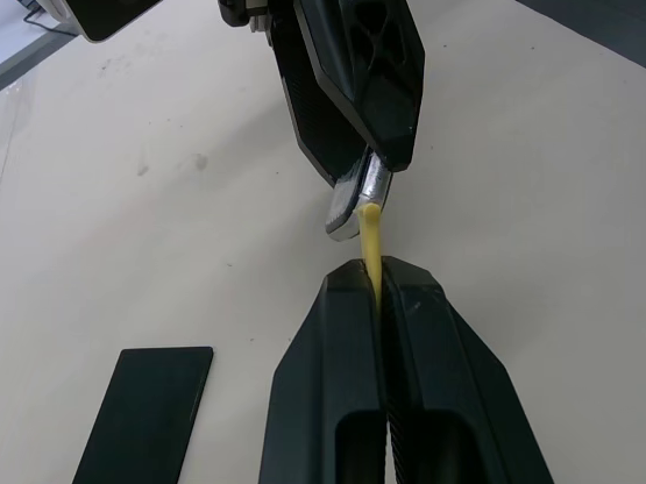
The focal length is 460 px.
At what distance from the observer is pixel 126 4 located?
0.14 metres

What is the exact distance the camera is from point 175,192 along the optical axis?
0.937 ft

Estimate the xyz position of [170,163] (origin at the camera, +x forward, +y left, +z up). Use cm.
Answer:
(30.8, 10.4, 5.3)

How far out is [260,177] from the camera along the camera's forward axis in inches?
10.10

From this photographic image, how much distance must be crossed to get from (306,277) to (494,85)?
131mm

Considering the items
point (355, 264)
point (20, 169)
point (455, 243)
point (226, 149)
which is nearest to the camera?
point (355, 264)

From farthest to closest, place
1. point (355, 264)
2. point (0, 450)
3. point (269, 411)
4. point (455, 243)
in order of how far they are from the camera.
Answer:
1. point (0, 450)
2. point (455, 243)
3. point (355, 264)
4. point (269, 411)

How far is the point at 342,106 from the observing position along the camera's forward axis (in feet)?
0.36

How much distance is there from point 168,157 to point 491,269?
0.23m

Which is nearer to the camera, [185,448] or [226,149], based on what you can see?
[185,448]

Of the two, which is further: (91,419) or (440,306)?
(91,419)

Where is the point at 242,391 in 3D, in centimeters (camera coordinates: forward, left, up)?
(18.7, 3.3, -6.1)

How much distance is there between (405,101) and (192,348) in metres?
0.15

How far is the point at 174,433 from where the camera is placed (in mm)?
188

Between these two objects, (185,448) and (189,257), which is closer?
(185,448)

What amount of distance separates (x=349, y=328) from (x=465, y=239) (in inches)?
4.82

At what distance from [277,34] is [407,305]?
0.12 meters

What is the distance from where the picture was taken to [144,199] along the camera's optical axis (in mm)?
297

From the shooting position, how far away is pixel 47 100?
49.5 cm

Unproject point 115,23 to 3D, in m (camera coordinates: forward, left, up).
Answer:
(0.142, 0.066, 0.069)

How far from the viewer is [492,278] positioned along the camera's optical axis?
16.4 cm

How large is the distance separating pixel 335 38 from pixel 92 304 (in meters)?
0.22

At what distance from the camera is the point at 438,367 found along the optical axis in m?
0.06
